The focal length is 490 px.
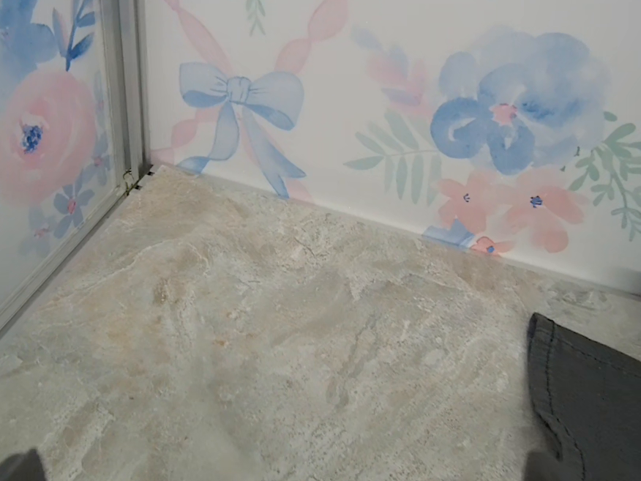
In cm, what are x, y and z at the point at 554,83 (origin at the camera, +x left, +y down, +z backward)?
(-21.2, -13.6, -46.1)

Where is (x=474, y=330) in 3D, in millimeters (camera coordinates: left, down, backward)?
(-135, 73, -462)

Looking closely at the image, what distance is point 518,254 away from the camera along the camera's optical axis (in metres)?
0.567

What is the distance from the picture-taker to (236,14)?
18.68 inches

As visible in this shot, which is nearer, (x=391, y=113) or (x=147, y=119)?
(x=391, y=113)

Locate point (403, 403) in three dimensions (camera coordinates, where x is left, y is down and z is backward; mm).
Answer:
(-61, 115, -394)

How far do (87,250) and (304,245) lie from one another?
209mm

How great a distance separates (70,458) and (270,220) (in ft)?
0.906

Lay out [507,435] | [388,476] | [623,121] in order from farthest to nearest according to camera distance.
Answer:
[623,121] > [507,435] > [388,476]

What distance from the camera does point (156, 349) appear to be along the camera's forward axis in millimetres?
386

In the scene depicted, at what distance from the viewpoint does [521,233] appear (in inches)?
21.77

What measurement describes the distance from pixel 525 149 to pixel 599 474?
0.273 metres

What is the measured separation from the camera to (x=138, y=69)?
509mm

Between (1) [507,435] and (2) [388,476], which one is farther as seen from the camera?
(1) [507,435]

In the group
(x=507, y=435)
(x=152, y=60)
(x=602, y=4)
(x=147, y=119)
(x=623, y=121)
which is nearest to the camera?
(x=507, y=435)

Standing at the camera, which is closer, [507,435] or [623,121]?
[507,435]

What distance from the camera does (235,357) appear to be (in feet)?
1.294

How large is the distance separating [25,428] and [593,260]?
54.8cm

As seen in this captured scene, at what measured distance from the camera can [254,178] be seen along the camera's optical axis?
58.0cm

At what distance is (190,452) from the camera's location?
335mm

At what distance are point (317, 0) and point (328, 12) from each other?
15 mm

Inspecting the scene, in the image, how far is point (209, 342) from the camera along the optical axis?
0.400 meters

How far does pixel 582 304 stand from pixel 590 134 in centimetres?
15.5
